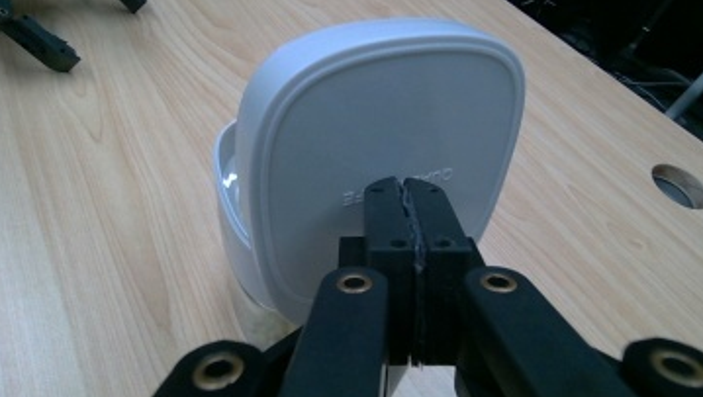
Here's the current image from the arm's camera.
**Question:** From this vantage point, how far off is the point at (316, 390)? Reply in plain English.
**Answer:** The point at (316, 390) sits about 5.1 centimeters away.

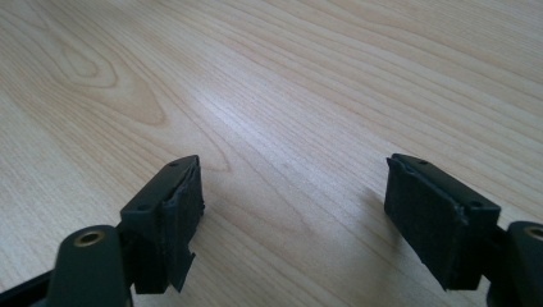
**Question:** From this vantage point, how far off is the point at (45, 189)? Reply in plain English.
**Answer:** The point at (45, 189) sits about 11.0 centimeters away.

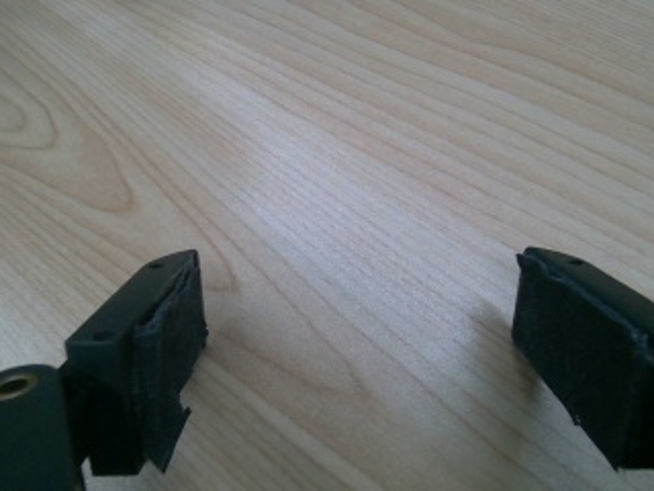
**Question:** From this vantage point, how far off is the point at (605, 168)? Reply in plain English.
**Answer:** The point at (605, 168) sits about 13.1 centimeters away.

